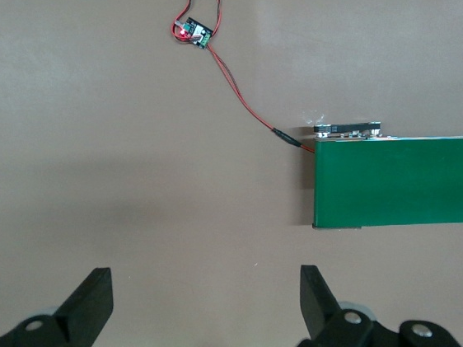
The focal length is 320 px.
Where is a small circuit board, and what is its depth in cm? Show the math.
Position in the image: (191, 27)
Endpoints: (183, 25), (207, 40)
Size in the image = sqrt((207 - 183)^2 + (40 - 25)^2) = 28 px
True size: about 4.9 cm
Depth = focal length * true size / size in the image = 320 * 4.9 / 28 = 56.0 cm
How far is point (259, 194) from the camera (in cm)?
60.7
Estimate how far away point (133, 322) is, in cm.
64.9
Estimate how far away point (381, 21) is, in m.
0.556
